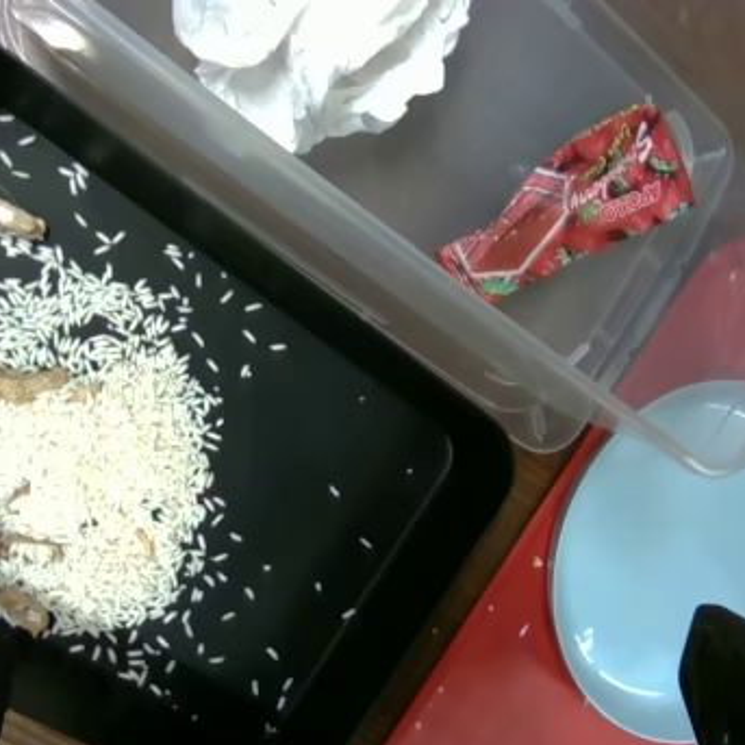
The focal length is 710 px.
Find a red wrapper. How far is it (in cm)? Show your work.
Pixel: (609, 187)
Opposite edges: (540, 168), (584, 255)
Size in the image = √((584 − 540)² + (255 − 168)²) = 97 px
Real size ≈ 4.3 cm
Distance from the camera = focal length × real size ÷ size in the image = 710 × 4.3 ÷ 97 = 31.5 cm
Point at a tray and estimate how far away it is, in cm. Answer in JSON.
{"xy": [357, 459], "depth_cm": 31.4}
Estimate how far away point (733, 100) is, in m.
0.325
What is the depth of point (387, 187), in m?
0.309
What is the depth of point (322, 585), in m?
0.314
